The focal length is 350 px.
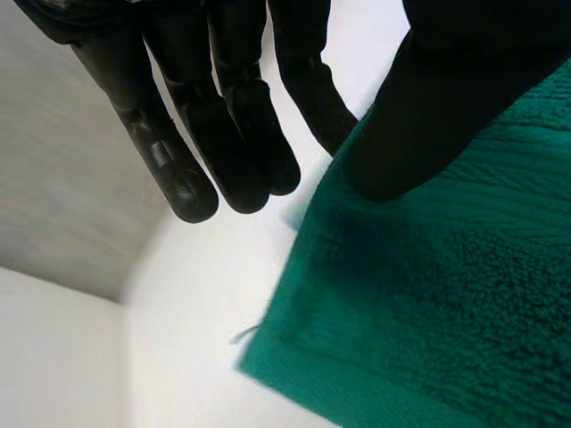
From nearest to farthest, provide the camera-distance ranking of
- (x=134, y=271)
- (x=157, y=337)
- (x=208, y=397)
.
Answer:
(x=208, y=397) < (x=157, y=337) < (x=134, y=271)

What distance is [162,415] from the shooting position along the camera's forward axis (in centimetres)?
38.2

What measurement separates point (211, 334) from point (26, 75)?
1.437 feet

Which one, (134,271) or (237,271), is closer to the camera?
(237,271)

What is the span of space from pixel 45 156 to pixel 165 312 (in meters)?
0.298

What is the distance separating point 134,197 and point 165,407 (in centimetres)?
34.3

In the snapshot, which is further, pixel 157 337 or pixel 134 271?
pixel 134 271

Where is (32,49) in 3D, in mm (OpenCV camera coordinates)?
(-347, -229, 475)

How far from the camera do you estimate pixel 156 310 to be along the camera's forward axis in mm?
508

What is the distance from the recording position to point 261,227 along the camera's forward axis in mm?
433

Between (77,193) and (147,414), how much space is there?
35.1 cm

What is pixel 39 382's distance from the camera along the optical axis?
0.396 m

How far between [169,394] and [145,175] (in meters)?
0.351

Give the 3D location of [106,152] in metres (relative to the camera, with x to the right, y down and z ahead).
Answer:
(-0.285, -0.103, 0.553)

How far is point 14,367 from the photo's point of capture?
1.297 ft

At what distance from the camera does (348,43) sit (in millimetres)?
450

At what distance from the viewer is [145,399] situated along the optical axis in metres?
0.419

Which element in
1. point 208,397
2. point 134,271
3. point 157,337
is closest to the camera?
point 208,397

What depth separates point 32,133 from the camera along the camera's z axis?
504 millimetres

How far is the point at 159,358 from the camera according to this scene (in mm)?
443

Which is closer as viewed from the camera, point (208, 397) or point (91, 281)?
point (208, 397)

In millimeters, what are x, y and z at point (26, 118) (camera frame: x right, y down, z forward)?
(-372, -141, 496)

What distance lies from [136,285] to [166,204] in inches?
5.91
